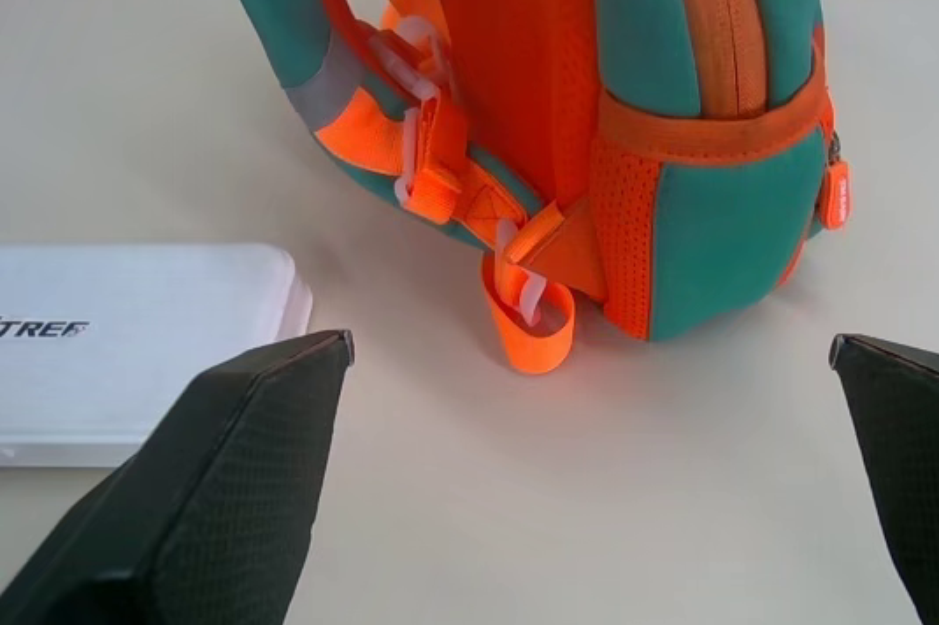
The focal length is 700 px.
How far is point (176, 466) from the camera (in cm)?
6.2
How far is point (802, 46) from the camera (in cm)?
16.8
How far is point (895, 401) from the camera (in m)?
0.086
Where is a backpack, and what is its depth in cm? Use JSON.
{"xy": [683, 97], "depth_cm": 17.0}
